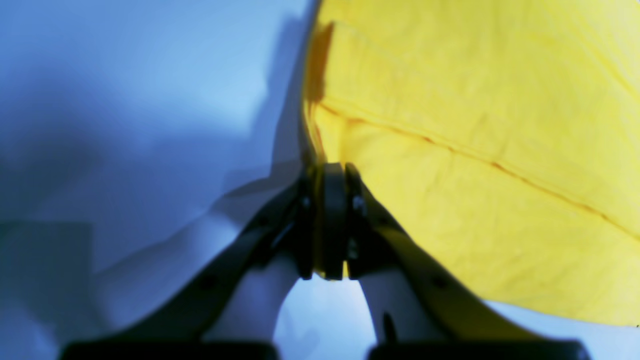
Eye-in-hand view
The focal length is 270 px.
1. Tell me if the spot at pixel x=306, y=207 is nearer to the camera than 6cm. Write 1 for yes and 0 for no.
0
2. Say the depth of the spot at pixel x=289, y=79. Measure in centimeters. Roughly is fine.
Around 13cm.
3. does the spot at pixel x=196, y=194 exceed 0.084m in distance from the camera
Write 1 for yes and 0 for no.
1
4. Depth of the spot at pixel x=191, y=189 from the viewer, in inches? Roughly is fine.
Its depth is about 5in.
